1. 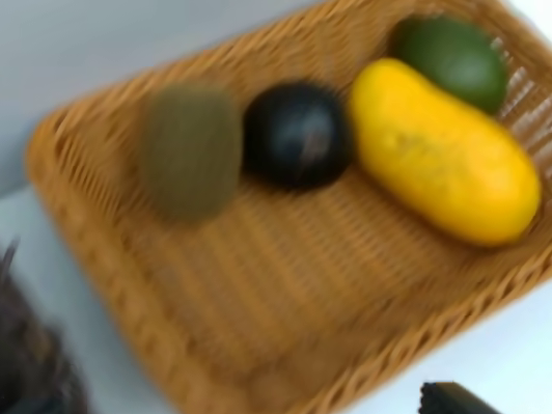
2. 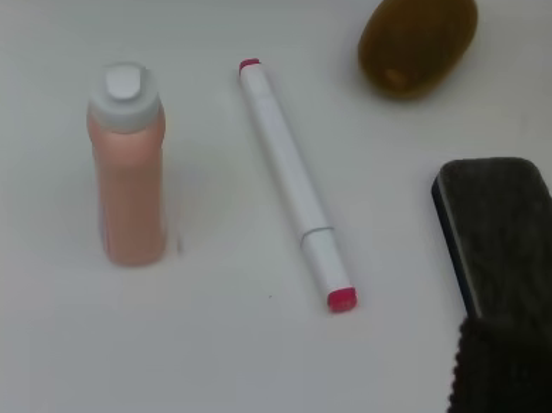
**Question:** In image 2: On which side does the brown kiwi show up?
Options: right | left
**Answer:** right

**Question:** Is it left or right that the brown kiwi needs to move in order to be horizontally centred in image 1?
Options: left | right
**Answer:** right

